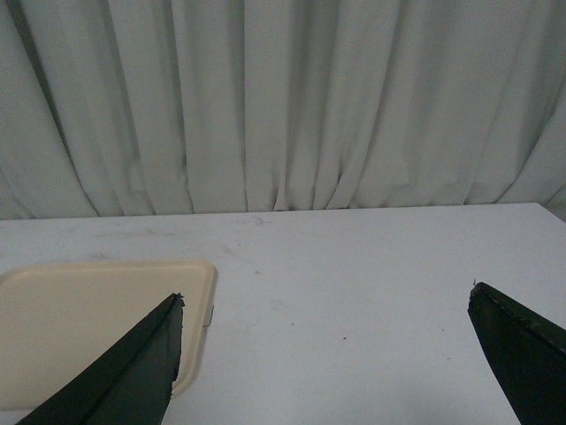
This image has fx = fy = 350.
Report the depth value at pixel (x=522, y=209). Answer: about 660 millimetres
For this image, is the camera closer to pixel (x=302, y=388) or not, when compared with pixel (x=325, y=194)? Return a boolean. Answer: true
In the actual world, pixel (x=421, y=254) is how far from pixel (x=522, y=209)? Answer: about 271 millimetres
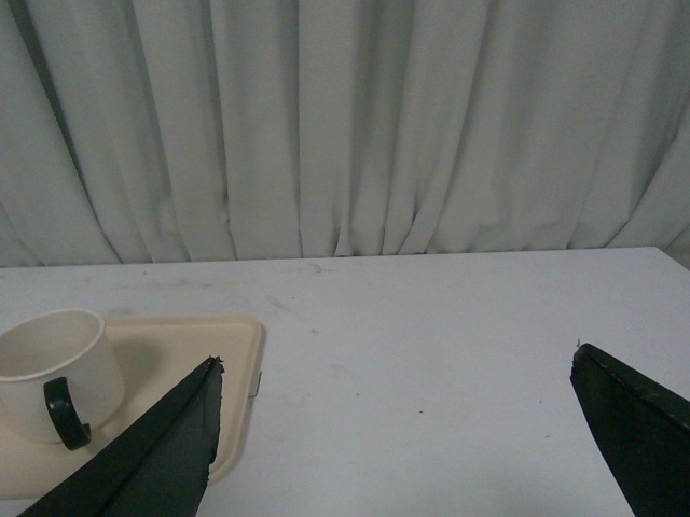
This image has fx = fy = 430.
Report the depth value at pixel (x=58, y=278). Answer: about 635 millimetres
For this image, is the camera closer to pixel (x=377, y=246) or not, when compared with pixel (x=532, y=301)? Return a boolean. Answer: false
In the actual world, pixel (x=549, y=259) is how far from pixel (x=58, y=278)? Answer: about 741 millimetres
